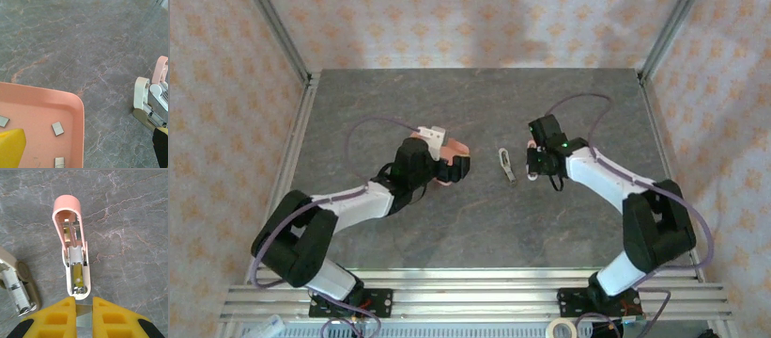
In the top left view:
- Where along the depth axis is the tray located at (x=76, y=105), counting from the camera?
A) 20.1 cm
B) 11.2 cm
- A
- Tell me how far it is between pixel (x=40, y=21) and the tray located at (x=76, y=105).
A) 24.7 cm
B) 47.0 cm
C) 89.5 cm
- A
- Figure out whether pixel (x=91, y=133) or pixel (x=32, y=7) is nearer the camera.
A) pixel (x=32, y=7)
B) pixel (x=91, y=133)
- B
- What's the depth to pixel (x=144, y=30)?
A) 86.7 cm
B) 22.1 cm
C) 43.8 cm
- C
- i need the depth for pixel (x=123, y=52)
A) 51.5 cm
B) 115.4 cm
C) 34.4 cm
D) 77.1 cm
- C
- Work out how far pixel (x=37, y=156) is from the camera's viewpoint.
A) 8.1 cm
B) 17.5 cm
- B
- i need the depth for pixel (x=40, y=21)
A) 33.5 cm
B) 117.3 cm
C) 62.7 cm
- A
- what is distance of pixel (x=5, y=29) to the camera
A) 50.1 cm
B) 29.1 cm
C) 16.9 cm
- B
